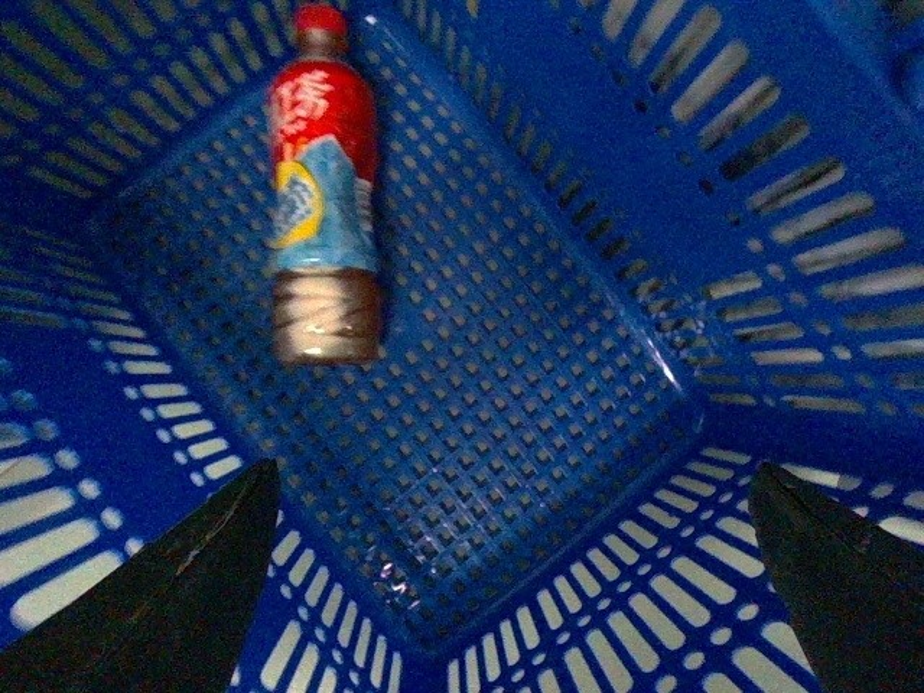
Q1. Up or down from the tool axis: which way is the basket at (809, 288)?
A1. down

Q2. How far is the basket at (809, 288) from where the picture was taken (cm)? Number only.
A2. 24.1

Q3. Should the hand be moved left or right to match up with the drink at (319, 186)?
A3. left

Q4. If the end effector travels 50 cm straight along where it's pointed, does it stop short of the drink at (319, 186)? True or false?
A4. false

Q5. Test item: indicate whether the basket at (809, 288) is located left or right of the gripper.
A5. right

